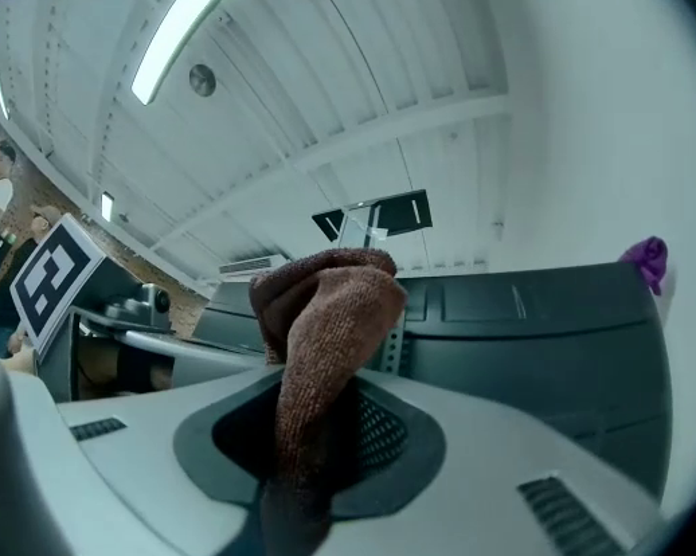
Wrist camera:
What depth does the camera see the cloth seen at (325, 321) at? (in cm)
Roughly 8.2 centimetres from the viewpoint.
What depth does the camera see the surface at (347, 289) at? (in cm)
Roughly 9.3 centimetres from the viewpoint.
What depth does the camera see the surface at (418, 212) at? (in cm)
Roughly 40.5 centimetres from the viewpoint.
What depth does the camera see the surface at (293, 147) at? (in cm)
Roughly 134.5 centimetres from the viewpoint.
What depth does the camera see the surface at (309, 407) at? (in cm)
Roughly 7.0 centimetres from the viewpoint.
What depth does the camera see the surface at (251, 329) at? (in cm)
Roughly 46.8 centimetres from the viewpoint.
